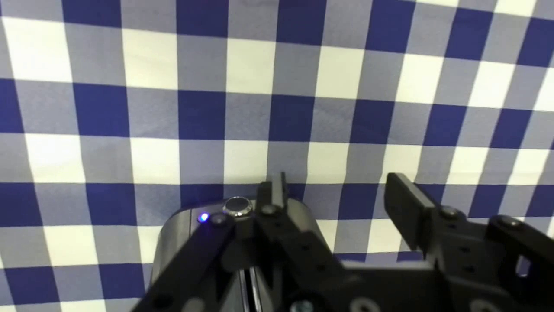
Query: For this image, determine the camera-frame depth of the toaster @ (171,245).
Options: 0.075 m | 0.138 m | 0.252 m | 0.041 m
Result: 0.252 m
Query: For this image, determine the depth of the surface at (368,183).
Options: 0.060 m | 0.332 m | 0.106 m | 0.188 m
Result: 0.332 m
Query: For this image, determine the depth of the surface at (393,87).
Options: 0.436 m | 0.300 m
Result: 0.300 m
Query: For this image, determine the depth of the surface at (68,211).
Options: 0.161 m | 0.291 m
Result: 0.291 m
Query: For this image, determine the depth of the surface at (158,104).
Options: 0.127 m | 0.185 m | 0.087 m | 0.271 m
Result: 0.271 m
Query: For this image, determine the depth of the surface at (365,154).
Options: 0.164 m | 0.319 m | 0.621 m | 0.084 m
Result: 0.319 m
